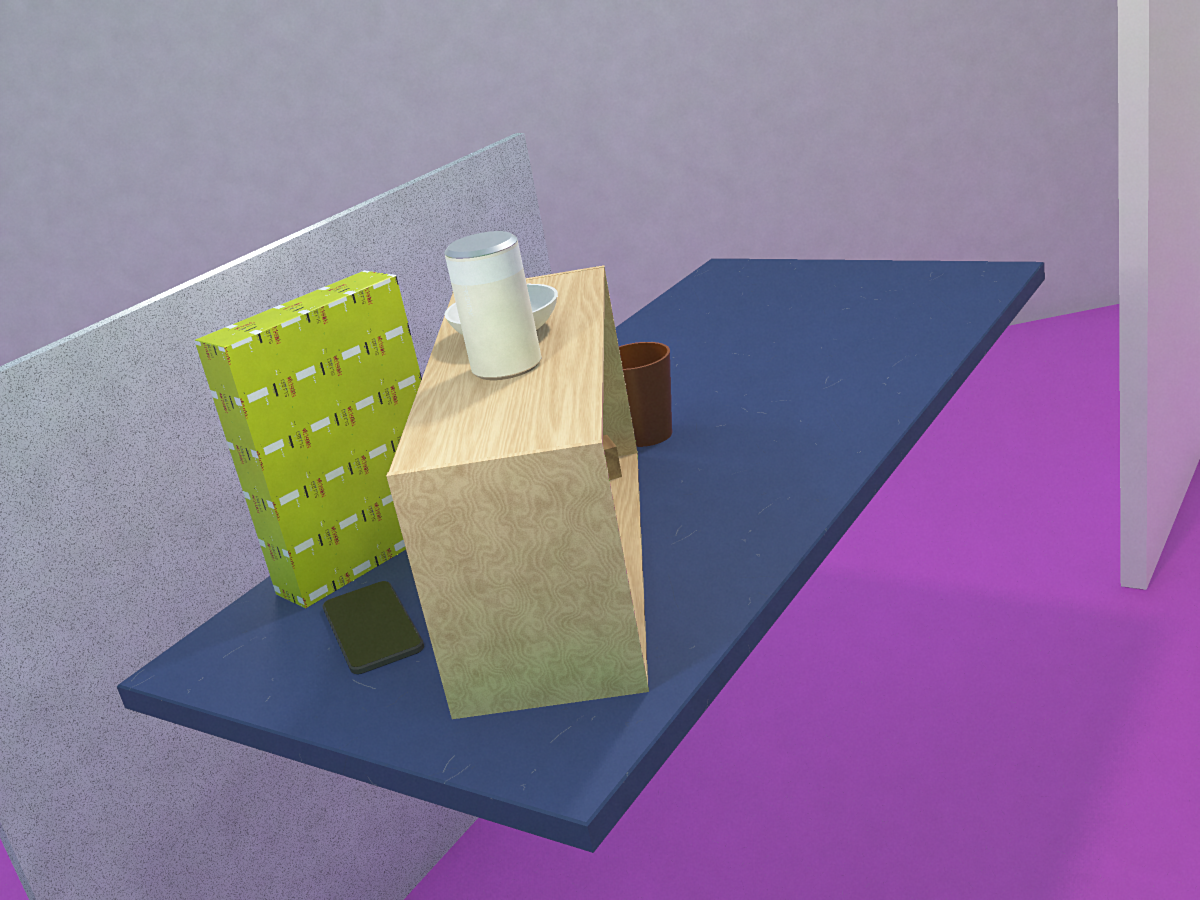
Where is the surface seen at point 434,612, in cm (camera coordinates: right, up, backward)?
(-13.8, -13.5, -107.4)

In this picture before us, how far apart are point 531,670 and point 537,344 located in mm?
296

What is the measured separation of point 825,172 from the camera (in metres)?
3.81

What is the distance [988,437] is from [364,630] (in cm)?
248.5

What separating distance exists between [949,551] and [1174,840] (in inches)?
38.34

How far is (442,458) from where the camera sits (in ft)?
3.39

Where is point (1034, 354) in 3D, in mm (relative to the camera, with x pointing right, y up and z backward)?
(1289, 283, -3833)

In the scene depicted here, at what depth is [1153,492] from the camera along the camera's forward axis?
8.602 ft

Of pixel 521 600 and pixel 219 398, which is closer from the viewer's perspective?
pixel 521 600

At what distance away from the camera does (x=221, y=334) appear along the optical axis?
4.129 ft

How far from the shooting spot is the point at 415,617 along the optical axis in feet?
4.22

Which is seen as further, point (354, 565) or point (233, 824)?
point (233, 824)

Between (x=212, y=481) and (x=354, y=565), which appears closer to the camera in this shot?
(x=354, y=565)

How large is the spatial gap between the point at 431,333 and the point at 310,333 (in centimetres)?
86.4

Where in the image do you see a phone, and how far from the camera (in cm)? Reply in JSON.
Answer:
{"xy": [372, 627], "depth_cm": 126.7}

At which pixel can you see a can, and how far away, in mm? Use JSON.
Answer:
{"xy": [493, 305], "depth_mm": 1138}

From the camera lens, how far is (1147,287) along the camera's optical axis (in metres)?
2.38

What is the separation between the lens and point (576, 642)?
3.560 feet

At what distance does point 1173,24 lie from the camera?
93.12 inches
